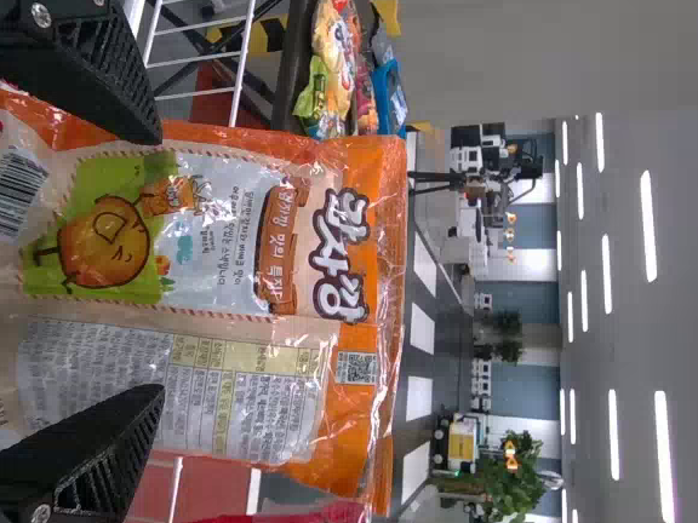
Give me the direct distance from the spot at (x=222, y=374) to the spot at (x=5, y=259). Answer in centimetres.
9.1 centimetres.

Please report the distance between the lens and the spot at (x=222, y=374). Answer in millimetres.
186 millimetres.

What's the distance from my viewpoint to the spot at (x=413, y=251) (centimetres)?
606.6 centimetres.

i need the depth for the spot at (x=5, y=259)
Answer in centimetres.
17.8 centimetres.

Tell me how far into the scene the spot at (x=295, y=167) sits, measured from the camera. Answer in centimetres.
20.6 centimetres.

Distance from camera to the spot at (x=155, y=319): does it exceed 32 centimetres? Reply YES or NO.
NO.

